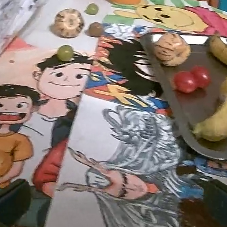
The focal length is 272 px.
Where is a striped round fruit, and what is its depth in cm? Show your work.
Pixel: (171, 49)
Edges: (159, 36), (182, 62)
Span in the image = √((182 - 159)² + (62 - 36)²) = 35 px
True span ≈ 5.2 cm
Distance = focal length · true span / span in the image = 272 · 5.2 / 35 = 40.4 cm
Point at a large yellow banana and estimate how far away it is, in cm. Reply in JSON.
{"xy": [222, 111], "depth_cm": 29.2}
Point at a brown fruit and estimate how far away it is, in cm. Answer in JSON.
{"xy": [95, 29], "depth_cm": 46.4}
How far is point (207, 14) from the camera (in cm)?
65.3
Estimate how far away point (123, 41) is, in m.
0.472
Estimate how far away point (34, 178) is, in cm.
23.1
